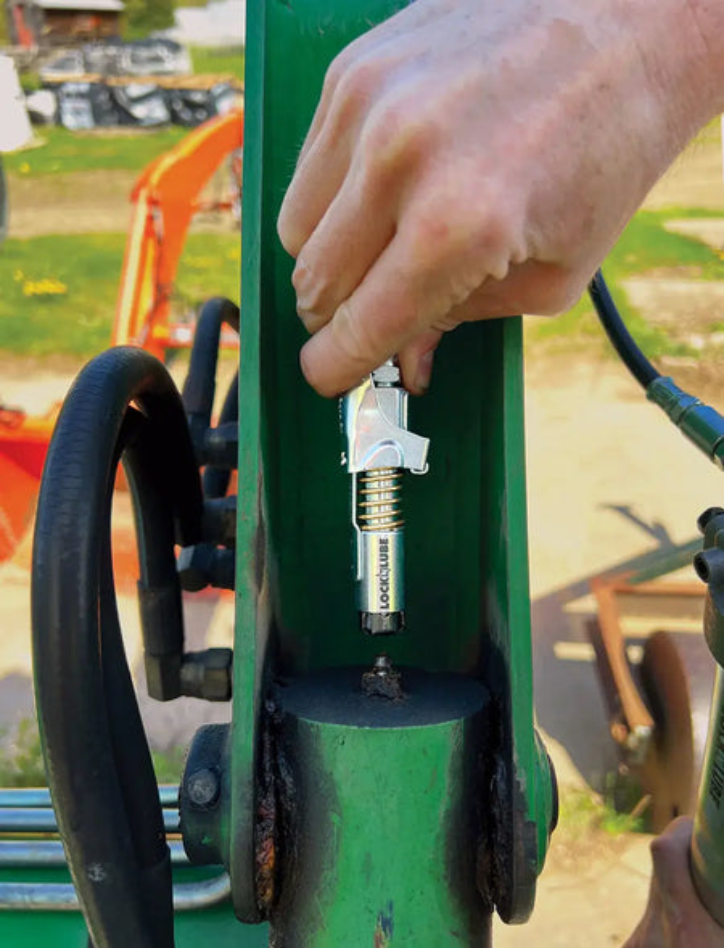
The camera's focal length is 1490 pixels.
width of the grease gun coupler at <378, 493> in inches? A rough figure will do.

1 inch

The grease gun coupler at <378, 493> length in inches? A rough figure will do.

4 inches

